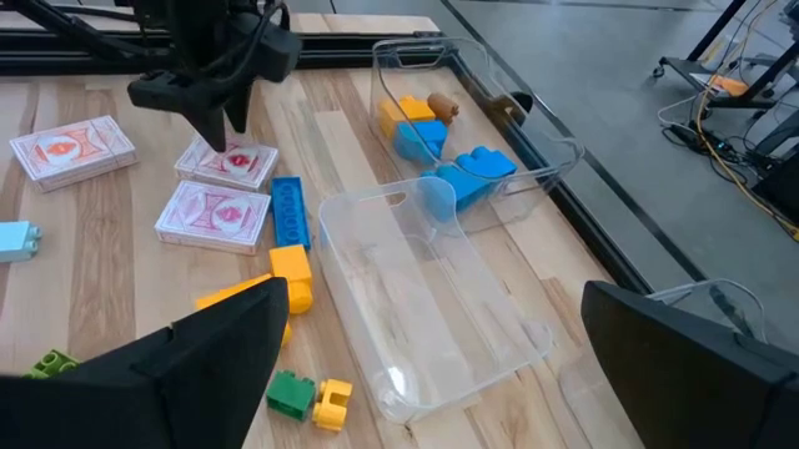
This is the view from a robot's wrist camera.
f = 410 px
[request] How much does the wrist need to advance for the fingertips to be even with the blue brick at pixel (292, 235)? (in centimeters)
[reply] I'd say 28.6 centimeters.
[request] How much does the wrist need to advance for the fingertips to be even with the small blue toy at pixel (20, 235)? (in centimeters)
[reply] I'd say 22.6 centimeters.
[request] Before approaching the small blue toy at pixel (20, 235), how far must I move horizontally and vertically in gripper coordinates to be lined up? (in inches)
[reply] Go 13.3 inches to the left and 2.9 inches down.
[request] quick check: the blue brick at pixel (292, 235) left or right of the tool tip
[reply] Left, I think.
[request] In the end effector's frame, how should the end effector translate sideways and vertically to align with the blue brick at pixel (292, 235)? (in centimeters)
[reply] In the gripper's frame, pointing the fingers straight at the blue brick at pixel (292, 235) calls for a shift of 11.8 centimeters to the left and 9.7 centimeters down.
